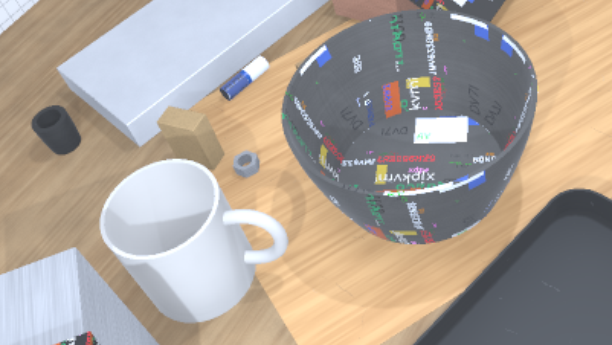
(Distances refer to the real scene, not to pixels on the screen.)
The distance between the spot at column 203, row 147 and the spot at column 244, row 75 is 10.0 cm.
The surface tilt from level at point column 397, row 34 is 80 degrees.
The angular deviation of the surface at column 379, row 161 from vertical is 90 degrees.
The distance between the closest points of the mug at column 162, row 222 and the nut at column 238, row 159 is 5.1 cm.
